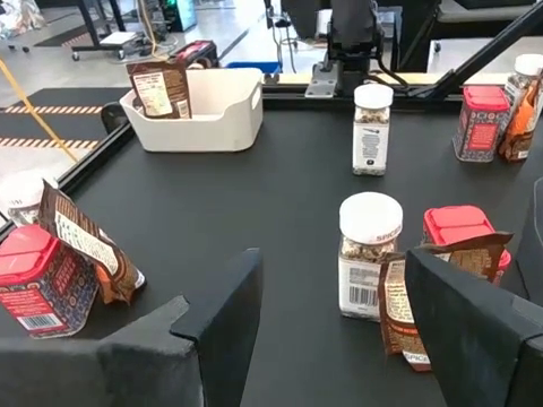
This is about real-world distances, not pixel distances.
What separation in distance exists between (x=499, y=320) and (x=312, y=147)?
498 millimetres

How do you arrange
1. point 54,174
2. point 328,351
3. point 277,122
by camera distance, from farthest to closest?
point 54,174
point 277,122
point 328,351

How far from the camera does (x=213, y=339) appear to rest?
0.217ft

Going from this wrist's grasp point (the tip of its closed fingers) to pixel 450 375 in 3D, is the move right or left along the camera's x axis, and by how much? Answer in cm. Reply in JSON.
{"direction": "right", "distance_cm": 2.1}

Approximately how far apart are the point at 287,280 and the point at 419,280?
0.886 feet

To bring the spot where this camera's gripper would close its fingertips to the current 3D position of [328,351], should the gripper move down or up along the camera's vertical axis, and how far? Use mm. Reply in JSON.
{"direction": "down", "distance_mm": 99}

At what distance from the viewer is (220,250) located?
1.312 ft

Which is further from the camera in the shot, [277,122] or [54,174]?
[54,174]

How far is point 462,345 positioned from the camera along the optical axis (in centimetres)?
7.2

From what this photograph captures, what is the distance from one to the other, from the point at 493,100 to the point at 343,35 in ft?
0.789

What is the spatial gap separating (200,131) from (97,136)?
2.442 m

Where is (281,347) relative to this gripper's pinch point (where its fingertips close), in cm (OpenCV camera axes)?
(-1.0, 9.9, 19.3)

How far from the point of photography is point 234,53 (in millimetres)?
3775

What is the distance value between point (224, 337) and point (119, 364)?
35mm

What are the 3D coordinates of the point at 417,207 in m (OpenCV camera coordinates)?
(0.171, 0.005, 0.415)

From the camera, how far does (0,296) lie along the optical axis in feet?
0.971

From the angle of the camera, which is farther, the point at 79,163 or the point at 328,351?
the point at 79,163

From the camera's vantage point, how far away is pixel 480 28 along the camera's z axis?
830 mm

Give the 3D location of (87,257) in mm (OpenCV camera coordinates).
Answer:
(-150, 44, 311)

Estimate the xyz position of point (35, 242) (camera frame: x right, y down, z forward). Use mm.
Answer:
(-193, 32, 315)

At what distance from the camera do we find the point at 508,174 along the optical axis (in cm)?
44.5

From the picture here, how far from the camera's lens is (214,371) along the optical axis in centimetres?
6.7

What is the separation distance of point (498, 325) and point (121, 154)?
0.607m

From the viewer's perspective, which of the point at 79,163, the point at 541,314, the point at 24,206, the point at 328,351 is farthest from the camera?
the point at 79,163

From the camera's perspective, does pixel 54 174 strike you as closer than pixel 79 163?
No

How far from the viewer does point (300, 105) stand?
2.148 ft

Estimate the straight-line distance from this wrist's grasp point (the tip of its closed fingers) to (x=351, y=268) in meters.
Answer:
0.172
